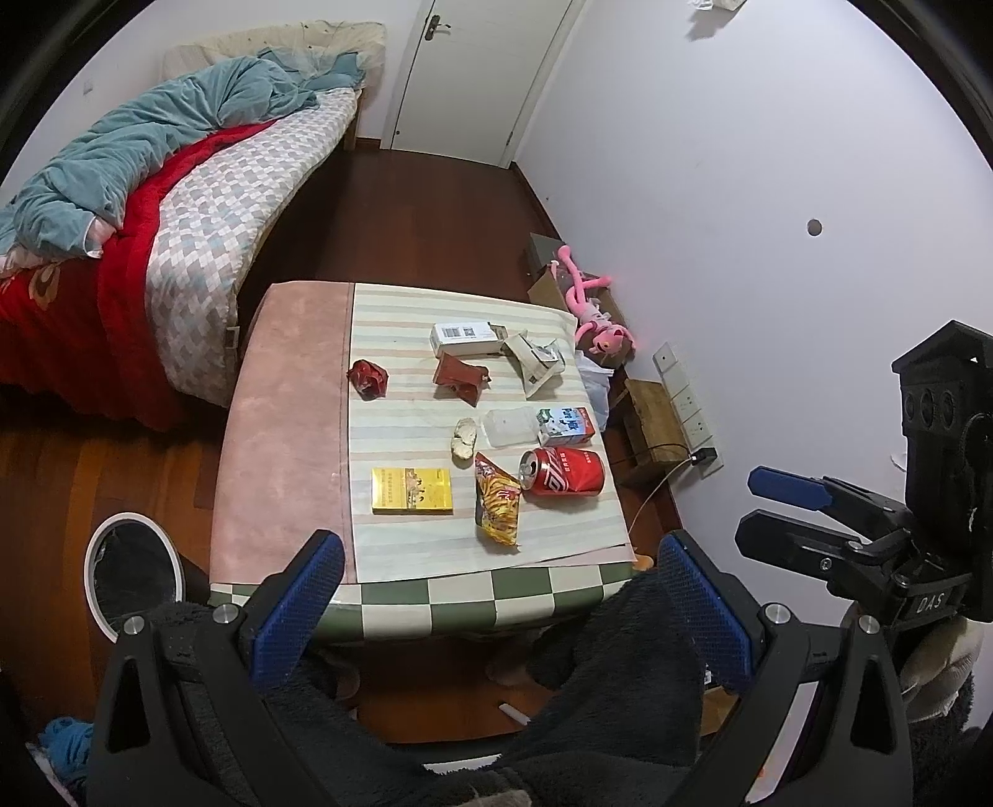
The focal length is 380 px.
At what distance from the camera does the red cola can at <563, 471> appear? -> In this image, the depth of the red cola can at <563, 471> is roughly 50.7 cm.
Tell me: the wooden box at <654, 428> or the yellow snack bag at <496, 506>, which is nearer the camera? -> When the wooden box at <654, 428> and the yellow snack bag at <496, 506> are compared by distance to the camera, the closer is the yellow snack bag.
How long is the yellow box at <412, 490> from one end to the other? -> Measured end to end, the yellow box at <412, 490> is approximately 10.1 cm.
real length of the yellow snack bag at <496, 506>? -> The object referred to as the yellow snack bag at <496, 506> is roughly 10.3 cm long.
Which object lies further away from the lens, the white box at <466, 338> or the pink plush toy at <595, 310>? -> Of the white box at <466, 338> and the pink plush toy at <595, 310>, the one farther from the camera is the pink plush toy.
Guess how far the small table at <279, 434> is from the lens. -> From where the picture was taken, the small table at <279, 434> is about 44.4 cm away.
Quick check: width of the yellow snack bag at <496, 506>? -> The span of the yellow snack bag at <496, 506> from edge to edge is 5.7 cm.
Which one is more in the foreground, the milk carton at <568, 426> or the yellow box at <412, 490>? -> In the comparison between the milk carton at <568, 426> and the yellow box at <412, 490>, the closer to the camera is the yellow box.
